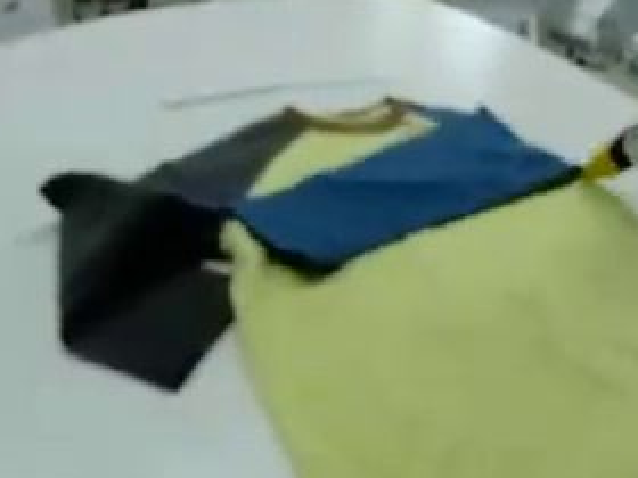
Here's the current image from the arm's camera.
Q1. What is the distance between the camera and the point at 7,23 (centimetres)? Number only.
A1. 171.6

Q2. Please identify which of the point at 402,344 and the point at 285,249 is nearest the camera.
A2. point at 402,344

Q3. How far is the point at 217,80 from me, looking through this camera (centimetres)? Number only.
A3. 56.4

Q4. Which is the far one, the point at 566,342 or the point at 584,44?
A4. point at 584,44

